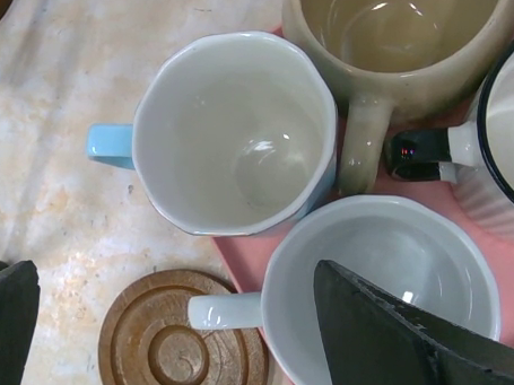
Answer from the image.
**Question:** If a finger tracing straight across the picture must touch the light blue mug seen at (226, 142) before the beige mug seen at (399, 12), does it start from the left or right?
a: left
b: right
**Answer:** a

**Question:** In the camera view, does sliding the beige mug seen at (399, 12) toward the light blue mug seen at (226, 142) mean moving it left or right?
a: left
b: right
**Answer:** a

